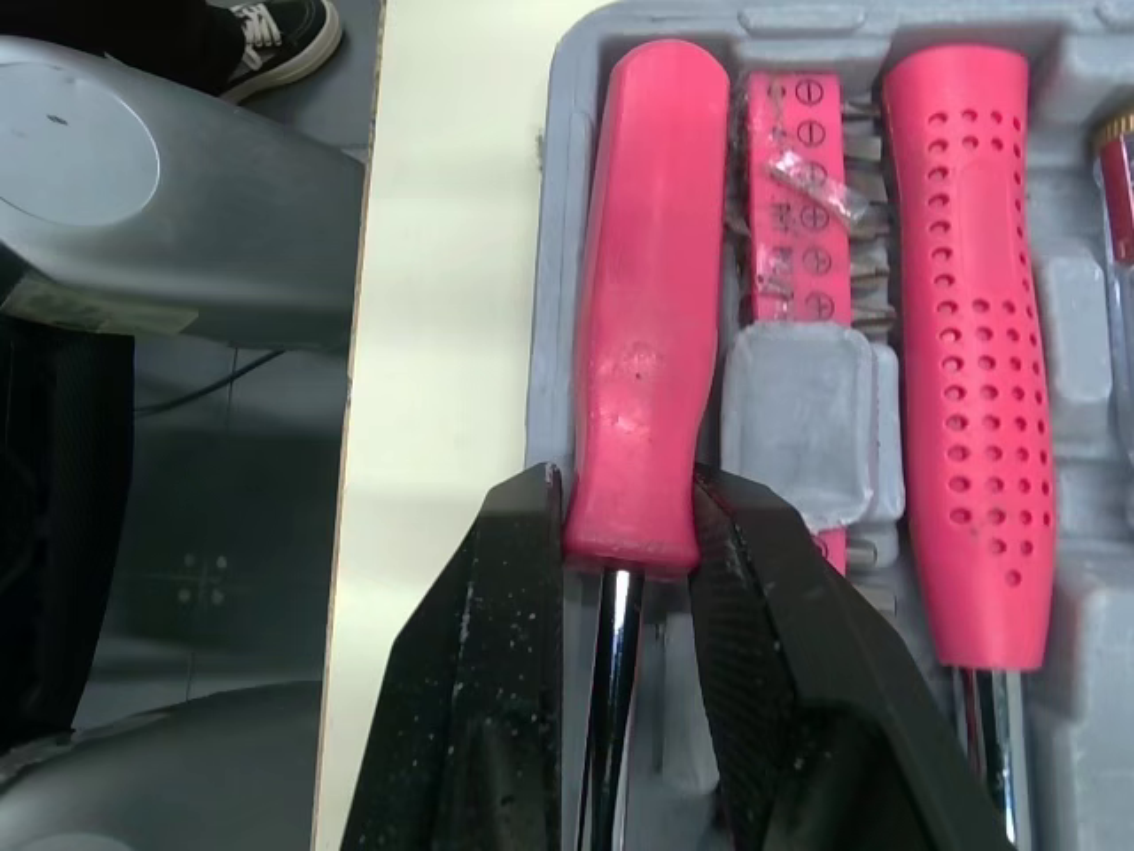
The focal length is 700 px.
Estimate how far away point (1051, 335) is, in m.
0.111
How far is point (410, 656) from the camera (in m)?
0.063
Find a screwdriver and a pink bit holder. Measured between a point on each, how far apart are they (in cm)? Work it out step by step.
Screwdriver: pixel (642, 302), depth ≈ 10.0 cm
Pink bit holder: pixel (798, 197), depth ≈ 11.4 cm
Difference in the image plane ≈ 3.4 cm
Depth difference = 11.4 − 10.0 = 1.4 cm
Distance = √(difference in the image plane² + depth difference²) = √(3.4² + 1.4²) = 3.7 cm
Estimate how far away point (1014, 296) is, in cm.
10.6
